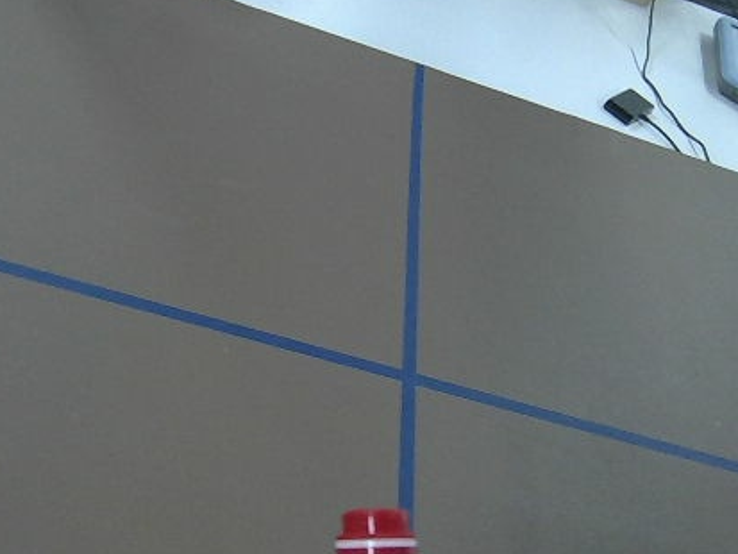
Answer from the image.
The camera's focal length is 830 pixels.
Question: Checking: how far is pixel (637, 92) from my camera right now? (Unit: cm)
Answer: ~122.2 cm

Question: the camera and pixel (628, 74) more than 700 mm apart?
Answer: yes

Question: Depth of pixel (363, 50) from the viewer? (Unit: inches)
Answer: ~32.6 in

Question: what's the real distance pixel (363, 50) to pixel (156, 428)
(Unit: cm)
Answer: ~48.4 cm

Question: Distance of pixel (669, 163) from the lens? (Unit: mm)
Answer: ~876 mm

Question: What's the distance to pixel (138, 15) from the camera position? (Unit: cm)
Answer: ~74.1 cm

